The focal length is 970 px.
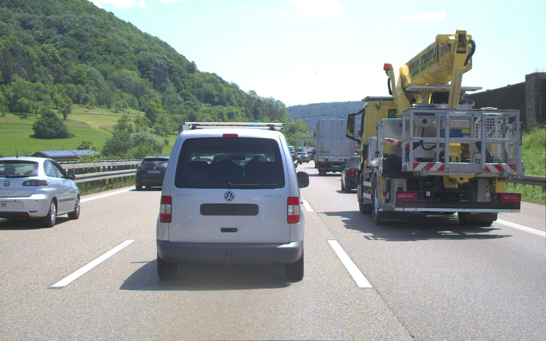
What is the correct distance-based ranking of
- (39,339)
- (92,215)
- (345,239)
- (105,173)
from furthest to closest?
1. (105,173)
2. (92,215)
3. (345,239)
4. (39,339)

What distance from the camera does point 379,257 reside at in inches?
557

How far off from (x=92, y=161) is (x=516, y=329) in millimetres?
36784

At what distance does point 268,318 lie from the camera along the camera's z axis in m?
9.03

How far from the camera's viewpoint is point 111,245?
1584 centimetres

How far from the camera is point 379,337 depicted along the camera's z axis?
8.16m

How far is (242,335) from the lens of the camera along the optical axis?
814 centimetres

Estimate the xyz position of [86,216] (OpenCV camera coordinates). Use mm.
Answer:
(-4366, 1154, 23085)

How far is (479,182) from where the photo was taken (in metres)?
19.0

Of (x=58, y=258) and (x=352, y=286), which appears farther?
(x=58, y=258)

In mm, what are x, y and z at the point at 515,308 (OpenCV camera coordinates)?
(2383, 1376, 9518)

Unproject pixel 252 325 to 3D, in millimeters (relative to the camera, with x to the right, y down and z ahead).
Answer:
(-164, 1386, 8589)

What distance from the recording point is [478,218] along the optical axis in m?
19.8

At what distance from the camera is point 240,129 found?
12486mm

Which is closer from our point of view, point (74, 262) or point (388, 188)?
point (74, 262)

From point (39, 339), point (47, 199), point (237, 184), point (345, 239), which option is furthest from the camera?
point (47, 199)

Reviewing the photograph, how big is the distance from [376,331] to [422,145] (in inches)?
365

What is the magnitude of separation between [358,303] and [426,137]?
987 cm

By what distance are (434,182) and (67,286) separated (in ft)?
31.7

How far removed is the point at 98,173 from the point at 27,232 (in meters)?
20.1

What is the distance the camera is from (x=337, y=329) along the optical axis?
839 cm

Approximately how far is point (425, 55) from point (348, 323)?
1336cm
